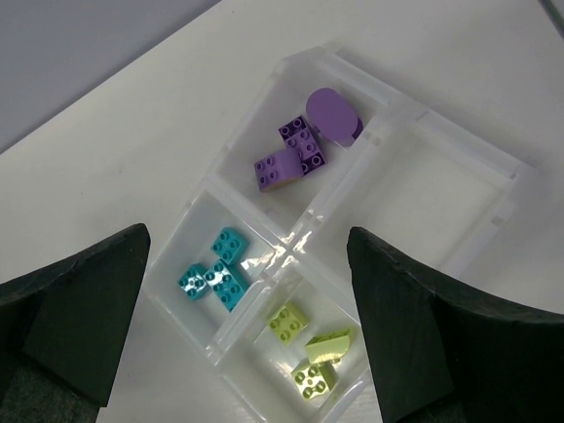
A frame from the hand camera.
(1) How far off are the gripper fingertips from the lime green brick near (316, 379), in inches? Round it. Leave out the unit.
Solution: 12
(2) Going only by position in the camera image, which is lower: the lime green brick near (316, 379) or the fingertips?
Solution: the lime green brick near (316, 379)
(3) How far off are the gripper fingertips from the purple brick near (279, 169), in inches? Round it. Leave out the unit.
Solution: 10
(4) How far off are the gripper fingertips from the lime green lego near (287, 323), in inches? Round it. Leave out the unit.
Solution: 11
